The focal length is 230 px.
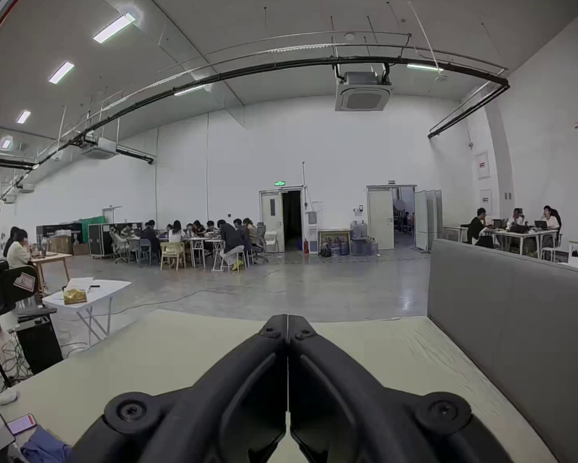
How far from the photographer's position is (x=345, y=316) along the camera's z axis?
250.5cm

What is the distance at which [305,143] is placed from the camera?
7.208 meters

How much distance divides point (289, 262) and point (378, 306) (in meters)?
3.488

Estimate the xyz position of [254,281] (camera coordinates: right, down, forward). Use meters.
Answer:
(-0.674, 0.957, 4.273)

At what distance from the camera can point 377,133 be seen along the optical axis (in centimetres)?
684.5

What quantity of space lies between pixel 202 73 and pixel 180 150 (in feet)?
12.986

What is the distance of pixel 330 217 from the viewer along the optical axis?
7297 millimetres

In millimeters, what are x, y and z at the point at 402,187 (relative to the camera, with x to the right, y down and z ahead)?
(3903, -1492, 7079)

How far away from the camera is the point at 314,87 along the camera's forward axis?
6393mm

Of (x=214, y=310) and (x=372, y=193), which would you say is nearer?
(x=214, y=310)

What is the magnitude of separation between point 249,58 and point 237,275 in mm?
5325

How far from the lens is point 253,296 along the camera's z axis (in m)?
3.344

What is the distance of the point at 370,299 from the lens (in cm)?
299.1

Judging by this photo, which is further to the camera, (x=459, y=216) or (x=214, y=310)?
(x=459, y=216)

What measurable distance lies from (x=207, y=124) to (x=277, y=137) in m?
2.795

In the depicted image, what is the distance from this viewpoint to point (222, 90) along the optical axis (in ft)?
18.548

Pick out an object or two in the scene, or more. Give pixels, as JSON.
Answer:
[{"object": "crumpled blue garment", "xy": [44, 452]}]

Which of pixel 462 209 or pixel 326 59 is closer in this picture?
pixel 326 59
